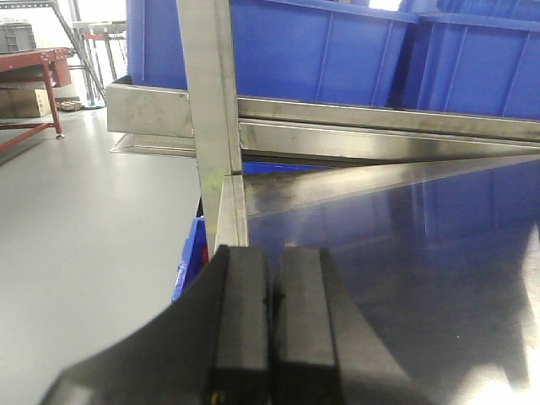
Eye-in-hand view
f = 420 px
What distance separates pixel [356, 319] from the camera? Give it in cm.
8.4 cm
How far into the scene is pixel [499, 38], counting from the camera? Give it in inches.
24.8 in
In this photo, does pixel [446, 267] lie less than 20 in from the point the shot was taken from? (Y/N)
Y
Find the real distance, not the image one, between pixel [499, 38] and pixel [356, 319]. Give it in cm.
68.4 cm
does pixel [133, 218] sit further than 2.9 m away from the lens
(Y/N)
N
